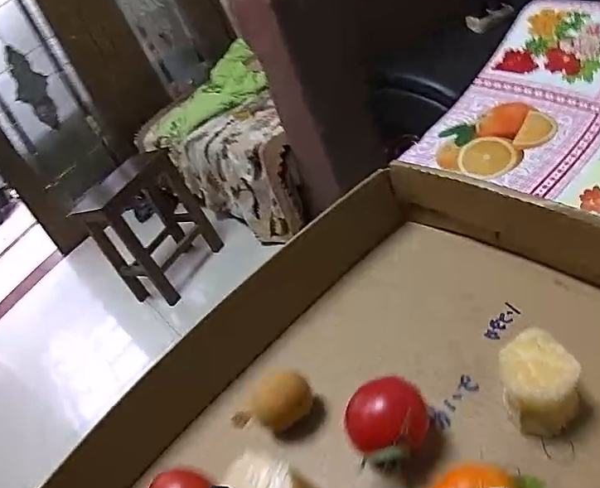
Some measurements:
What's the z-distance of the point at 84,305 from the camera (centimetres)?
224.9 centimetres
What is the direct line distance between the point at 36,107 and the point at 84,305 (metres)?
1.239 metres
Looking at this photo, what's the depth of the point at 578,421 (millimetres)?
167 millimetres
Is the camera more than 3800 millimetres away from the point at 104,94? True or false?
false
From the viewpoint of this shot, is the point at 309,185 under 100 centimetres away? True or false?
false
